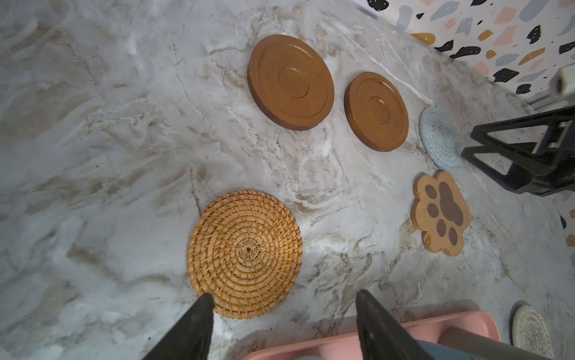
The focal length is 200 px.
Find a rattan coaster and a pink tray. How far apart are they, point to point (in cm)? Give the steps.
Rattan coaster: pixel (244, 248), depth ≈ 18.5 cm
Pink tray: pixel (334, 348), depth ≈ 20.1 cm
Gap in the image plane ≈ 13.0 cm
Depth gap = 20.1 - 18.5 = 1.6 cm
Total distance = sqrt(gap in the image plane^2 + depth gap^2) = sqrt(13.0^2 + 1.6^2) = 13.1 cm
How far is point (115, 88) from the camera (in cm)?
17.4
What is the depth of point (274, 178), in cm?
21.3
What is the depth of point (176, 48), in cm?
20.0
